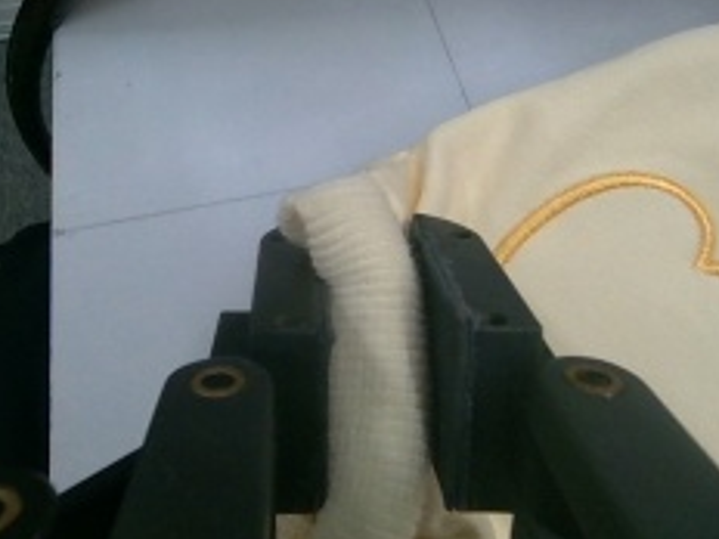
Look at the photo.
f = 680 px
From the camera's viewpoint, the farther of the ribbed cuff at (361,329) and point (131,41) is point (131,41).
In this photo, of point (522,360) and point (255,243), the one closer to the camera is point (522,360).
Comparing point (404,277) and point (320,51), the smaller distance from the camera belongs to point (404,277).
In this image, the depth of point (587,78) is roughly 163 mm.
